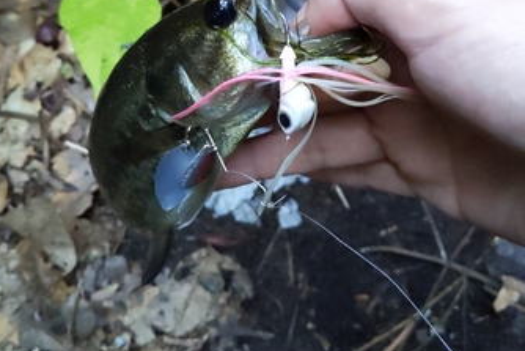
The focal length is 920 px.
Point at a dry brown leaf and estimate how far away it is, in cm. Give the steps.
Position in the image: (187, 298)
Opposite edges: (128, 328), (244, 271)
Span in pixels = sqrt((244 - 128)^2 + (328 - 271)^2) = 129 px
Real span ≈ 6.7 cm
Depth = focal length * real span / span in pixels = 920 * 6.7 / 129 = 47.8 cm
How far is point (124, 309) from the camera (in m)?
0.478
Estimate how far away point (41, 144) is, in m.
0.523
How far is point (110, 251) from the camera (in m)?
0.496
